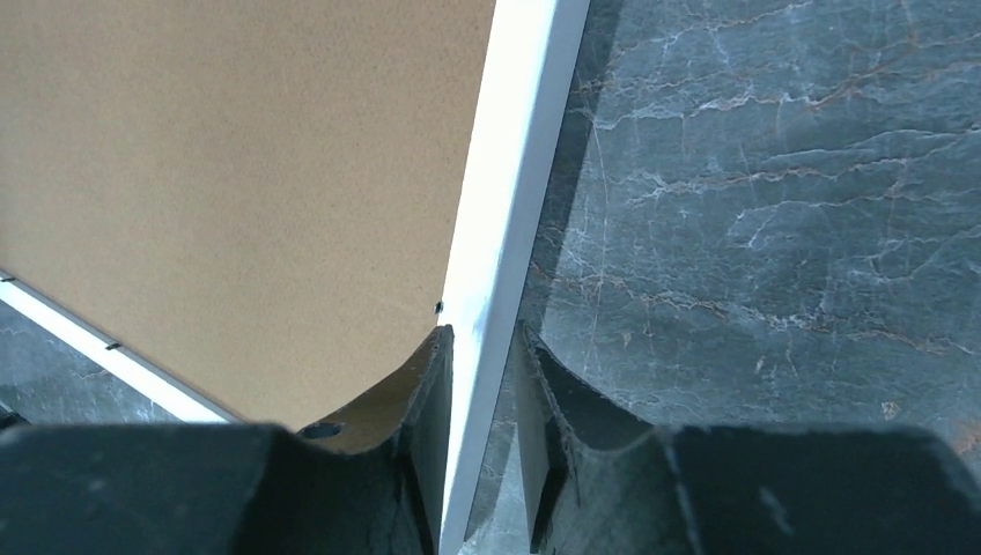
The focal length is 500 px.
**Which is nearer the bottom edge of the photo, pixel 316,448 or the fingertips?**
pixel 316,448

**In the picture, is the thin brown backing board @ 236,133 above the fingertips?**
yes

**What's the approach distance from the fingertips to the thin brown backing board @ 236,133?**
0.093 meters

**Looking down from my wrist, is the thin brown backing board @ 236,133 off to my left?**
yes

